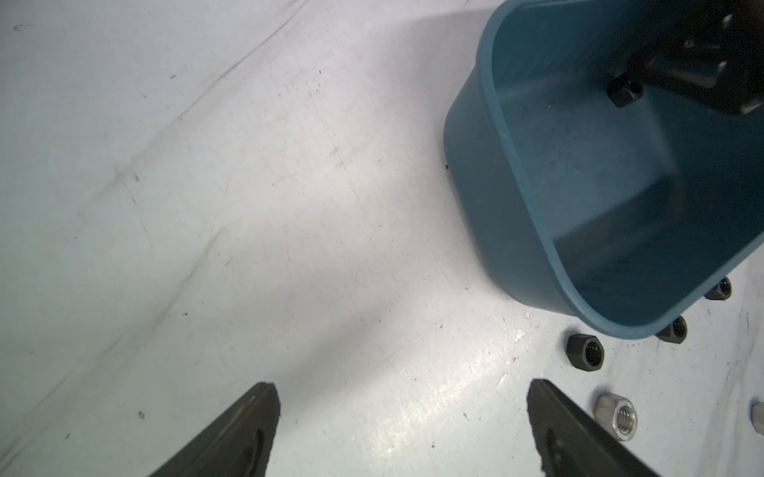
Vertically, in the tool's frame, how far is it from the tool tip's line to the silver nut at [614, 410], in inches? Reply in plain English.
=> Estimate: 3.7 inches down.
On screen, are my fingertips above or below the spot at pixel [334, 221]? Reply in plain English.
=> The fingertips appear below the spot at pixel [334, 221] in the frame.
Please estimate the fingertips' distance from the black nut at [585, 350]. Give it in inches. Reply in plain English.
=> I estimate 6.1 inches.
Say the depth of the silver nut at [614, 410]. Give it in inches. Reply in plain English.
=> Maybe 7.3 inches.
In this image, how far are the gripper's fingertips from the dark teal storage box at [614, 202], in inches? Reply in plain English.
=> Estimated at 9.2 inches.
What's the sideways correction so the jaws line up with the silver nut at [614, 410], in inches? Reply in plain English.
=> Probably 6.0 inches right.
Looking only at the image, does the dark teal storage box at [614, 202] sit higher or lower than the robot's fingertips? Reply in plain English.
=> The dark teal storage box at [614, 202] is higher in the image.
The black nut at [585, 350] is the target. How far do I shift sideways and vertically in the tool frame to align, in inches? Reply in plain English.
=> You'd move 5.1 inches right and 2.2 inches down.
